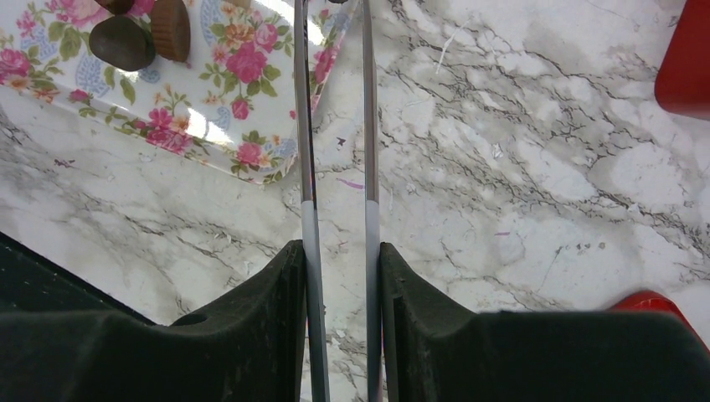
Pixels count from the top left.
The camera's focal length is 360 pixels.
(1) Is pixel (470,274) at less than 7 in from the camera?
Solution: no
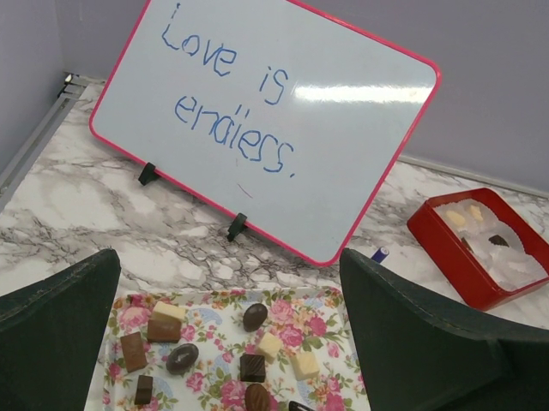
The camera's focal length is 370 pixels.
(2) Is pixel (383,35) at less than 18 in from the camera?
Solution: no
